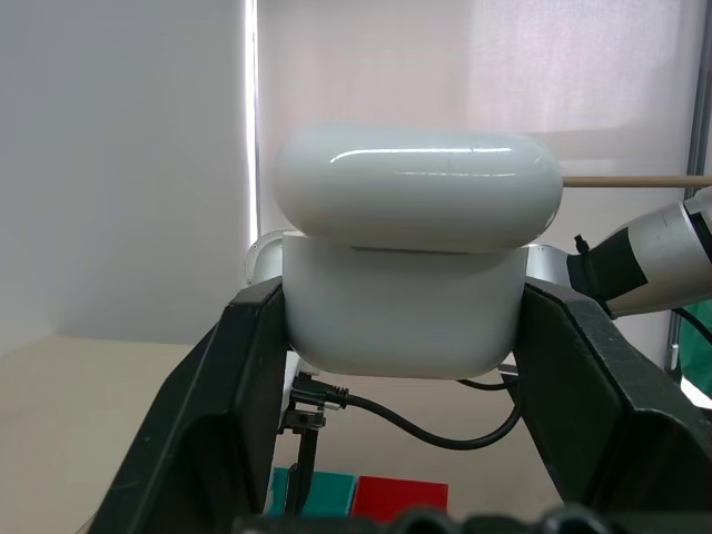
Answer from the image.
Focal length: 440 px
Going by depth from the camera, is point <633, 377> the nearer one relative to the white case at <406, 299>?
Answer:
yes
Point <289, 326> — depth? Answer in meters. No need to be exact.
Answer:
0.09 meters
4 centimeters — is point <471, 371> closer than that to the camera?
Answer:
no
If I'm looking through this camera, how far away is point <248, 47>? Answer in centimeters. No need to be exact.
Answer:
89 centimeters
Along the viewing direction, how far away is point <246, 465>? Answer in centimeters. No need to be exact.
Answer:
7 centimeters
